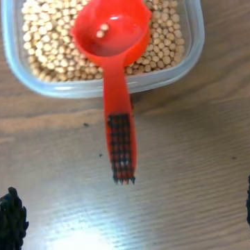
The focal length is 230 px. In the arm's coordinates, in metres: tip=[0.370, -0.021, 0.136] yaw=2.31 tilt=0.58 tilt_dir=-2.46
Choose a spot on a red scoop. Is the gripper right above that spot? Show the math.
Red scoop: pixel (112, 35)
Where the gripper would land: (124, 187)
Gap right in the picture ≈ -0.011 m
Gap up in the picture ≈ 0.133 m
Picture right, in the arm's axes = (cos(yaw), sin(yaw)) = (cos(2.31), sin(2.31)) = (-0.674, 0.739)
Picture up, in the arm's axes = (-sin(yaw), cos(yaw)) = (-0.739, -0.674)
Move = gap right · picture right + gap up · picture up = -0.011 · (-0.674, 0.739) + 0.133 · (-0.739, -0.674) = (-0.091, -0.098) m
Target = tip + move = (0.370, -0.021) + (-0.091, -0.098) = (0.279, -0.119) m
Distance to move = √((-0.091)² + (-0.098)²) = 0.134 m
Lined up (within 0.02 m)? 0.134 ≥ 0.02, so no
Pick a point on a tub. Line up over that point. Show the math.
Tub: pixel (194, 49)
Where the gripper would land: (124, 187)
Gap right in the picture ≈ 0.055 m
Gap up in the picture ≈ 0.107 m
Picture right, in the arm's axes = (cos(yaw), sin(yaw)) = (cos(2.31), sin(2.31)) = (-0.674, 0.739)
Picture up, in the arm's axes = (-sin(yaw), cos(yaw)) = (-0.739, -0.674)
Move = gap right · picture right + gap up · picture up = 0.055 · (-0.674, 0.739) + 0.107 · (-0.739, -0.674) = (-0.116, -0.031) m
Target = tip + move = (0.370, -0.021) + (-0.116, -0.031) = (0.254, -0.052) m
Distance to move = √((-0.116)² + (-0.031)²) = 0.120 m
Lined up to begin with (within 0.02 m)? 0.120 ≥ 0.02, so no
